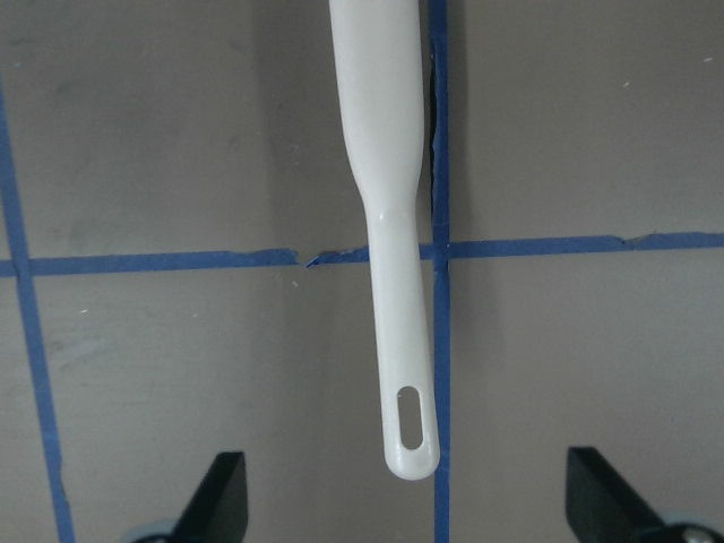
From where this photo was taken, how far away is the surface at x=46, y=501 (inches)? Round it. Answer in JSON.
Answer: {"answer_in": 13}
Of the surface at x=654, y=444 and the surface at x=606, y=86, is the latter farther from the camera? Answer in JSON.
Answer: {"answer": false}
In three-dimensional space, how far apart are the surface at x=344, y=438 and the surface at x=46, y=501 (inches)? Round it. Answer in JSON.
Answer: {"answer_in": 7}
